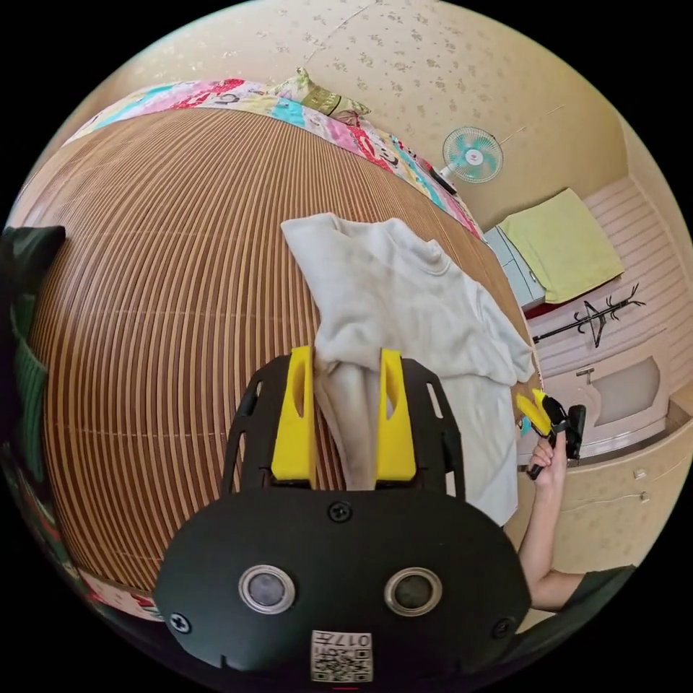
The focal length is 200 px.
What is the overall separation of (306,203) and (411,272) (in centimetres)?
24.2

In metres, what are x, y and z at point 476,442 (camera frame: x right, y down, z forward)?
(0.257, 0.181, 0.342)

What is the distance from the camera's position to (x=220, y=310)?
192 mm

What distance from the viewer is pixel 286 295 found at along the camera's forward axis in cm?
24.0

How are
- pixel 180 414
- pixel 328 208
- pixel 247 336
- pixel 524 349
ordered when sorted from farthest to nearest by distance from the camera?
pixel 524 349, pixel 328 208, pixel 247 336, pixel 180 414

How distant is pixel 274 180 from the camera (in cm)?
28.3

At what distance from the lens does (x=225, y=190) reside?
22.5 cm

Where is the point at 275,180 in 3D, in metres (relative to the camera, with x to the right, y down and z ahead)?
(-0.138, -0.324, 0.285)

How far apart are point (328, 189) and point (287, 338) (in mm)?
367

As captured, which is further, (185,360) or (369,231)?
(369,231)

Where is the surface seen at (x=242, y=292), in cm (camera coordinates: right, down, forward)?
(-12.2, -6.9, 21.0)

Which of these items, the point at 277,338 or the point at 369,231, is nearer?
the point at 277,338

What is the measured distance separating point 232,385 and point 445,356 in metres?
0.34

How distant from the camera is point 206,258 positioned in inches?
7.62

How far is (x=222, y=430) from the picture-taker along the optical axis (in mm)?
164

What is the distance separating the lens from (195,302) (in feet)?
0.58

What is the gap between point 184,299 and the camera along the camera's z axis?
171 millimetres

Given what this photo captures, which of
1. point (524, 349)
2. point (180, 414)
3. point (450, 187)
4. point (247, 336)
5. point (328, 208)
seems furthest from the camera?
point (450, 187)

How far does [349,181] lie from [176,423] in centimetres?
59.9

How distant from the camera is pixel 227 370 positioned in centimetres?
18.1

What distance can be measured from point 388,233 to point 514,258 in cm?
236.3

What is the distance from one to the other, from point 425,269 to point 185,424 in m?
0.48

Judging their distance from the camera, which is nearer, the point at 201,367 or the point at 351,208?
the point at 201,367
